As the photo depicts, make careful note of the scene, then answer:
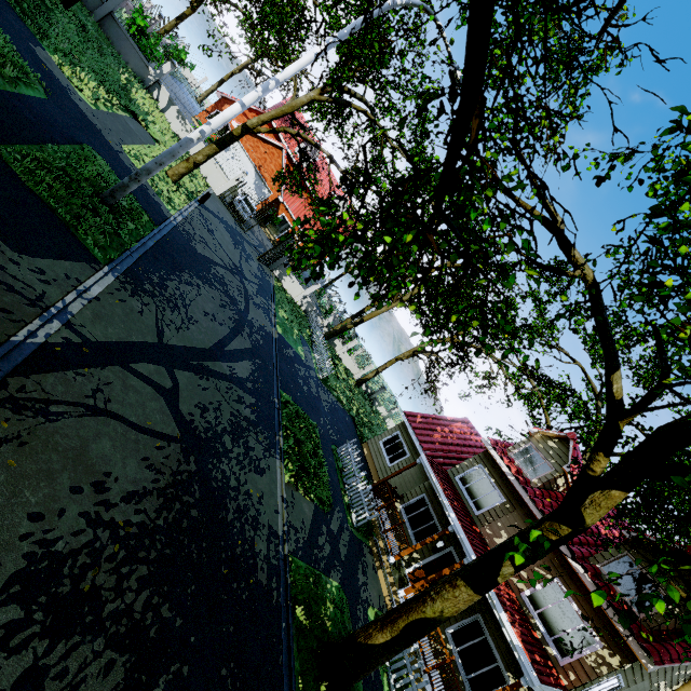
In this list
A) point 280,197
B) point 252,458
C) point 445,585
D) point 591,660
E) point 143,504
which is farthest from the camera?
point 280,197

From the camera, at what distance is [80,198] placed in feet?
28.1

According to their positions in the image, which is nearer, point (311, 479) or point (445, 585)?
point (445, 585)

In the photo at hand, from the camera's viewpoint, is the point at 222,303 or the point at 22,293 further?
the point at 222,303

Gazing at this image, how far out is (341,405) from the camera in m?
22.5

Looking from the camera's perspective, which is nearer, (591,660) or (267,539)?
(267,539)

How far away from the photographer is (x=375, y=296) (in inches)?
224

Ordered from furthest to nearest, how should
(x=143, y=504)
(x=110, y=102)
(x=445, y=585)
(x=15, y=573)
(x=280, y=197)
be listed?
(x=280, y=197) → (x=110, y=102) → (x=445, y=585) → (x=143, y=504) → (x=15, y=573)

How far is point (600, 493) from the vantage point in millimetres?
7445

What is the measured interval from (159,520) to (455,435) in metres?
18.1

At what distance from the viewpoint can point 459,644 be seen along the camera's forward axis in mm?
12031

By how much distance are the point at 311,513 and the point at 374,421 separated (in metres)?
19.5

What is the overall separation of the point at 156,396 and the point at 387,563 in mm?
10853

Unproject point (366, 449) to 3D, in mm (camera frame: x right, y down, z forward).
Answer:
(1308, 6474, 21469)

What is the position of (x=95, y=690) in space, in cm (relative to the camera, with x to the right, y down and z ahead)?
(-277, 383, 383)

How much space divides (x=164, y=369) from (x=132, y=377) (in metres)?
1.10

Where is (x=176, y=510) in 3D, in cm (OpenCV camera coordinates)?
(-302, 294, 617)

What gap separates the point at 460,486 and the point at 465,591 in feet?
30.0

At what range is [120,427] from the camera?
19.8 feet

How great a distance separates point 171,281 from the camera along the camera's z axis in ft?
35.2

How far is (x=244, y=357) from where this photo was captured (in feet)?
41.9

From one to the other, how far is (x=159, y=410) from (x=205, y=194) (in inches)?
706

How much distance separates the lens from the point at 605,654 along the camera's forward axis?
33.5 ft
